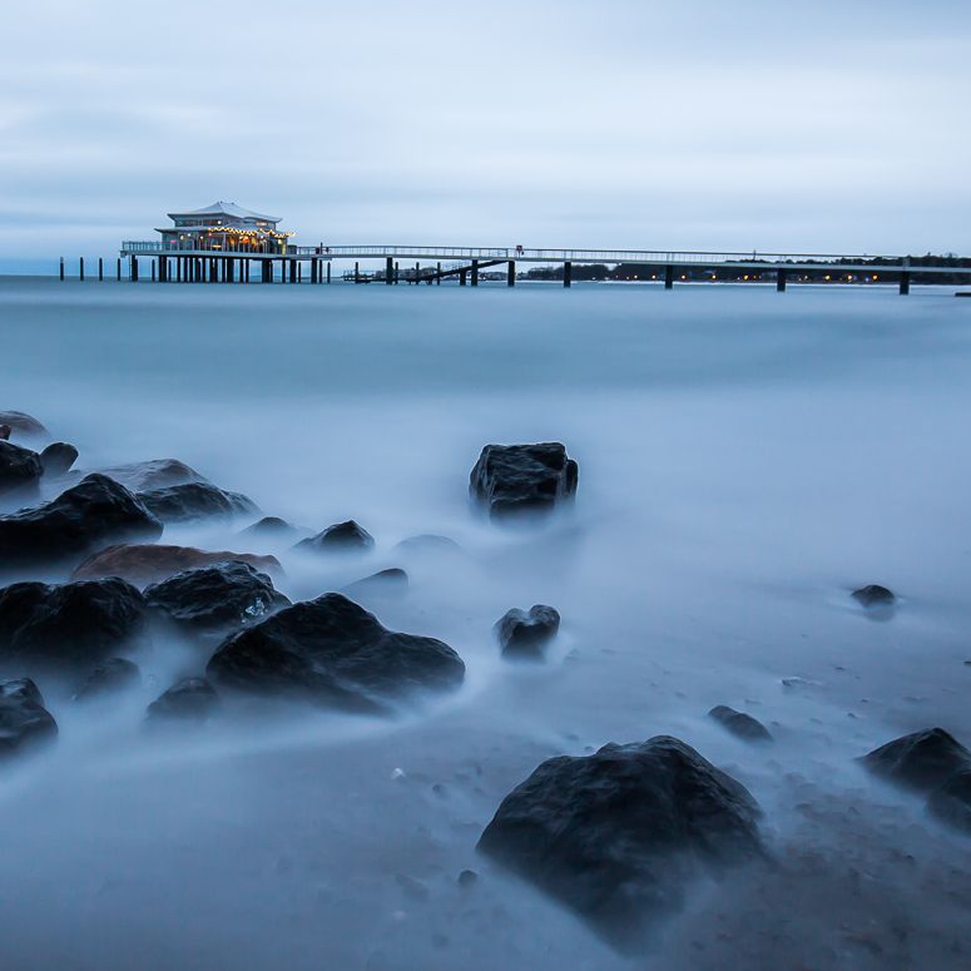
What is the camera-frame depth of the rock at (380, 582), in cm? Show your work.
Edges: (345, 593), (408, 576)
Physical span across the view ≈ 23.5 cm
Apparent span = √((408 - 345)² + (593 - 576)²) = 65 px
Focal length ≈ 1000 px
Distance = focal length · physical span / apparent span = 1000 · 23.5 / 65 = 361.5 cm
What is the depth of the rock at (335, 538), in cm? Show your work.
Edges: (296, 546), (374, 541)
Physical span across the view ≈ 32.1 cm
Apparent span = √((374 - 296)² + (546 - 541)²) = 78 px
Distance = focal length · physical span / apparent span = 1000 · 32.1 / 78 = 411.5 cm
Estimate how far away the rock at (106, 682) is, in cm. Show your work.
Edges: (73, 694), (139, 670)
Physical span across the view ≈ 18.6 cm
Apparent span = √((139 - 73)² + (694 - 670)²) = 70 px
Distance = focal length · physical span / apparent span = 1000 · 18.6 / 70 = 265.7 cm
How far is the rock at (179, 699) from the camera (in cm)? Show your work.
Edges: (149, 704), (220, 700)
Physical span across the view ≈ 17.5 cm
Apparent span = √((220 - 149)² + (704 - 700)²) = 71 px
Distance = focal length · physical span / apparent span = 1000 · 17.5 / 71 = 246.5 cm
